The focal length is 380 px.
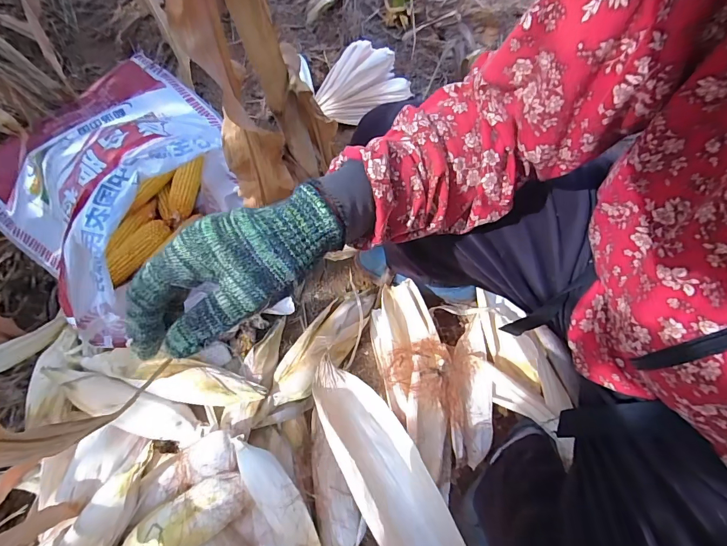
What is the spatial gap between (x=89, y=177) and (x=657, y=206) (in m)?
0.746

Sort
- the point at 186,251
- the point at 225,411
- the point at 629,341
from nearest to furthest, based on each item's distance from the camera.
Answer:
the point at 186,251
the point at 629,341
the point at 225,411

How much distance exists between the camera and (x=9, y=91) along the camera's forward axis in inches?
35.09

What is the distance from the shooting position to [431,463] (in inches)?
24.20

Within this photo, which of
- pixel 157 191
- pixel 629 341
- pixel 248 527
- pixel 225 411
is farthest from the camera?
pixel 157 191

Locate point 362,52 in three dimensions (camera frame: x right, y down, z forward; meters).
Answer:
(-0.003, -0.466, 0.807)

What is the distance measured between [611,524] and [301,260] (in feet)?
1.188

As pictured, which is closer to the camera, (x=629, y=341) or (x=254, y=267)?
(x=254, y=267)

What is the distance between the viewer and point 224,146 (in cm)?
49.6

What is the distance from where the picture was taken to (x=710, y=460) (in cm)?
33.0

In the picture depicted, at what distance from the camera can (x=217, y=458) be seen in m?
0.571

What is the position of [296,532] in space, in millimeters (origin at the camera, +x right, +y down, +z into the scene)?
(-96, 368, 544)

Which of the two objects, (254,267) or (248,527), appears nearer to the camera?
(254,267)

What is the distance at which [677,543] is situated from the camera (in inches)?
11.81

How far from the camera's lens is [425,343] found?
0.676m

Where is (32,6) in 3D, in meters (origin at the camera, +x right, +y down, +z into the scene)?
(-0.735, -0.591, 0.849)

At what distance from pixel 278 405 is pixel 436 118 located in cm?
55.0

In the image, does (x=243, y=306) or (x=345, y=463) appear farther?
(x=345, y=463)

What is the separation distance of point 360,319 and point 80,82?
1.123m

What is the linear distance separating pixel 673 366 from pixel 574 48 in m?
0.219

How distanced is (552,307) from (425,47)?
88.6 cm

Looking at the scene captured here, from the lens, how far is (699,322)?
0.787 feet

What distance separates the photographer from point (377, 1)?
1.111 meters
